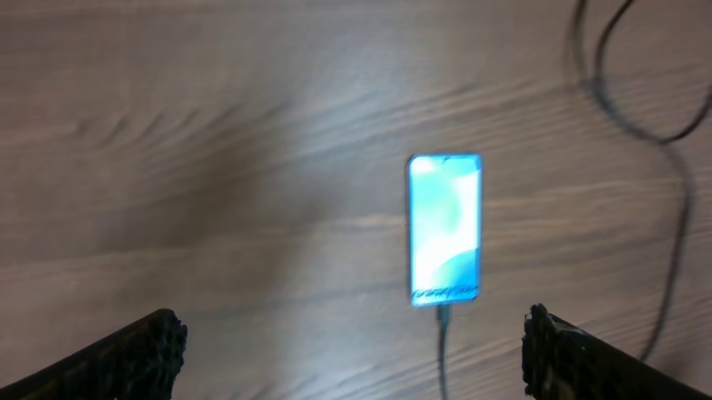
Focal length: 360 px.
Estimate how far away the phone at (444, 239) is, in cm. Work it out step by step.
True span: about 15.9 cm
Opposite edges: (444, 153), (444, 303)
Span in pixels = 303 - 153 = 150 px
Depth = focal length * true span / span in pixels = 360 * 15.9 / 150 = 38.2 cm
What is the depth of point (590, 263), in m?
0.42
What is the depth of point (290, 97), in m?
0.34
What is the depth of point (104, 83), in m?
0.31
